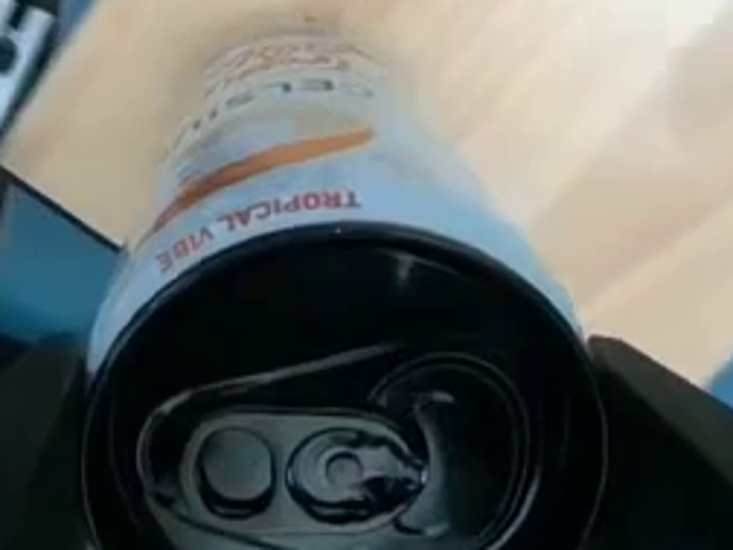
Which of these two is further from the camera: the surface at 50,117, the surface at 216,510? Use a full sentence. Comparing the surface at 50,117 with the surface at 216,510, the object at greater depth is the surface at 50,117.
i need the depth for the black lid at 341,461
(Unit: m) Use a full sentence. The depth of the black lid at 341,461 is 0.086 m.
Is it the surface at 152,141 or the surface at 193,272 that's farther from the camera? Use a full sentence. Of the pair the surface at 152,141 and the surface at 193,272, the one farther out is the surface at 152,141.
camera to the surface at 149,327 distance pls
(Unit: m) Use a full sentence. The surface at 149,327 is at a depth of 0.081 m.
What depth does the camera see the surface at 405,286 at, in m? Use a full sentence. The camera sees the surface at 405,286 at a depth of 0.084 m.
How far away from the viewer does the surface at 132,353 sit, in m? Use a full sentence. Looking through the camera, the surface at 132,353 is about 0.084 m away.
